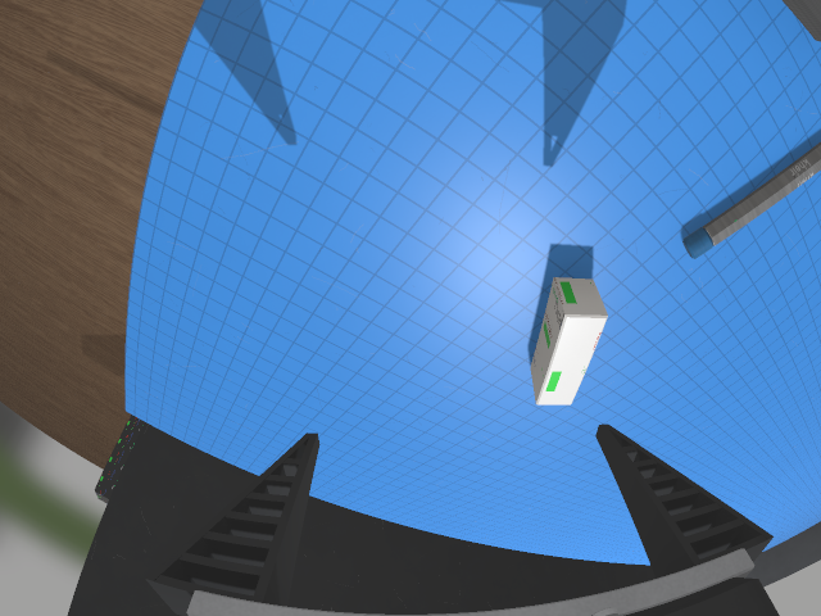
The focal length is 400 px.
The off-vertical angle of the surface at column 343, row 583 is 0°.
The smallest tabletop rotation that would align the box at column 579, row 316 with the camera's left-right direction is 88°.
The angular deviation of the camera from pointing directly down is 41°.
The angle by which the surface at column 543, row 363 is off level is 89°.
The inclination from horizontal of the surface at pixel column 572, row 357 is 0°.
